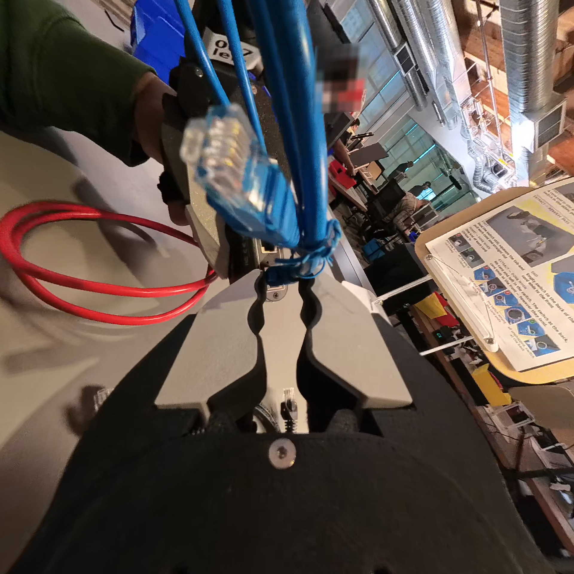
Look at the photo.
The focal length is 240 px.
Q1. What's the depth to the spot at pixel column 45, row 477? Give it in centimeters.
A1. 12.6

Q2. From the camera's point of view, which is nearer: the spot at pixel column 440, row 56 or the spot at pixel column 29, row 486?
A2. spot at pixel column 29, row 486

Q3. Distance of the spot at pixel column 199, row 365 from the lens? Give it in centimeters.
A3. 7.3

